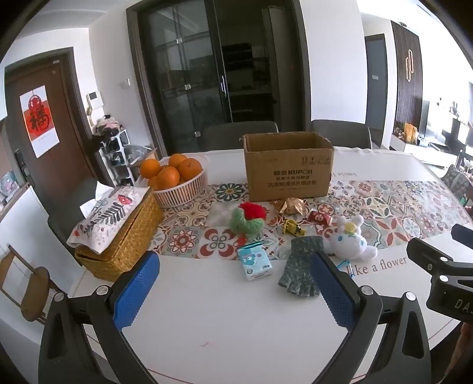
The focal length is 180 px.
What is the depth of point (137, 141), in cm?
172.3
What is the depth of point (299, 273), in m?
0.30
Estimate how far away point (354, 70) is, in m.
1.03
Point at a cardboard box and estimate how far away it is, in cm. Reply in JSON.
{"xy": [291, 164], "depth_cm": 43.3}
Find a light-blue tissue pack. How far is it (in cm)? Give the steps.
Pixel: (253, 258)
Opposite edges: (242, 265), (267, 256)
Apparent span = √((267 - 242)² + (265 - 256)²) = 27 px
Physical span ≈ 5.1 cm
Depth = focal length × physical span / apparent span = 180 × 5.1 / 27 = 34.0 cm
